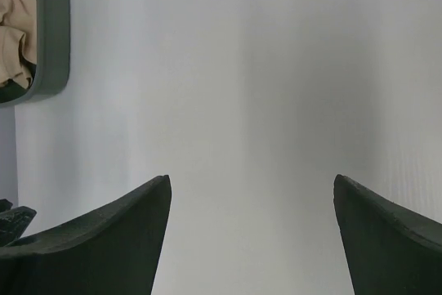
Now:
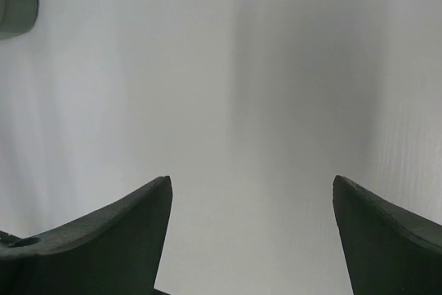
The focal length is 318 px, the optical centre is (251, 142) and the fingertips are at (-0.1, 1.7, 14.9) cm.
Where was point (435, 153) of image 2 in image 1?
[427, 166]
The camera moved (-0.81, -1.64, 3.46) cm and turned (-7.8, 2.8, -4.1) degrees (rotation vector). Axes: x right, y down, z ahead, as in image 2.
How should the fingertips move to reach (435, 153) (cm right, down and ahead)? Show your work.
Match in image 1: (427, 166)
Lens distortion: small
Without the rotation = (427, 166) rotated by (7.8, -2.8, 4.1) degrees = (406, 134)
Parallax in x = 406 - 435 = -29 px
Pixels from centre = 406 - 251 = 155 px
Depth = (focal length * move right - pixels from centre * move ahead) / parallax = (318 * (-0.81) - 155 * 3.46) / (-29) = (-257.58 - 536.3) / (-29) = -793.88 / (-29) = 27.4 cm
Right of the camera ≈ 16.2 cm
Down from the camera ≈ 1.0 cm
From the fingertips = (right, down, depth) - fingertips = (16.2, 1.0, 27.4) - (-0.1, 1.7, 14.9) = (16.3, -0.7, 12.5) cm
Is that point where the fingertips would close? no
